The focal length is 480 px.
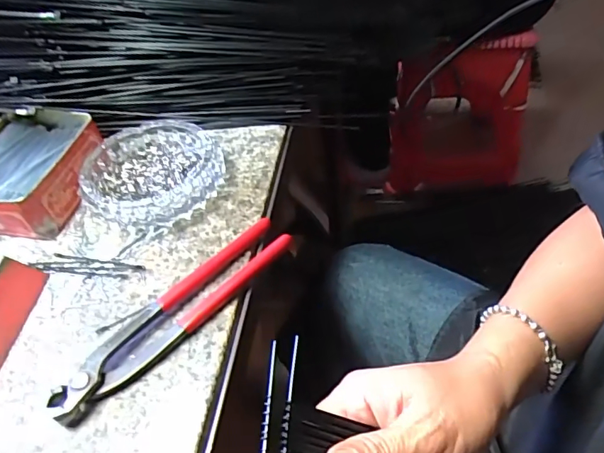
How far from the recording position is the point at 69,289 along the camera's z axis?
1.252 feet

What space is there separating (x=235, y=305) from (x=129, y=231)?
12.4 cm

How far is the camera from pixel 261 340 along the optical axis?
1.179 metres

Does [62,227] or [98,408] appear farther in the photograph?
[62,227]

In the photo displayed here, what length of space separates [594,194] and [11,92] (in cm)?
51.8

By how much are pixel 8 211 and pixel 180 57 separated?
21.9 centimetres

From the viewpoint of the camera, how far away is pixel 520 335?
0.278 metres

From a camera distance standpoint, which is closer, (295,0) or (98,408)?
(98,408)

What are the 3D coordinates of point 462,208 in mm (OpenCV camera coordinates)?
(409, -46, 1225)

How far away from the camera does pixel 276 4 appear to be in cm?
52.3

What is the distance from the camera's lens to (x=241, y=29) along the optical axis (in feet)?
1.645

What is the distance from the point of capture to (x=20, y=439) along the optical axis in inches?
12.00

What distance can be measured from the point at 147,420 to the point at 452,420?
18.9 centimetres

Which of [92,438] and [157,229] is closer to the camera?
[92,438]

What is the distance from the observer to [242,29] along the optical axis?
1.645ft

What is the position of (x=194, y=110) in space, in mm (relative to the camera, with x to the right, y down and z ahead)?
(-109, -119, 490)

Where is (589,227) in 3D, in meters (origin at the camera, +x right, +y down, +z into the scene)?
(0.199, 0.001, 0.333)

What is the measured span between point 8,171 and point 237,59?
0.240 metres

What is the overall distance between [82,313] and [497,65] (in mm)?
1205

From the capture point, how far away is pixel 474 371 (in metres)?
0.253

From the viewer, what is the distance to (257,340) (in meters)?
1.179

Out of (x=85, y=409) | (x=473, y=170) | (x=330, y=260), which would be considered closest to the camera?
(x=85, y=409)

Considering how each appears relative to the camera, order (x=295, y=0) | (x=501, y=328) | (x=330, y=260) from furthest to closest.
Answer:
(x=330, y=260) > (x=295, y=0) > (x=501, y=328)
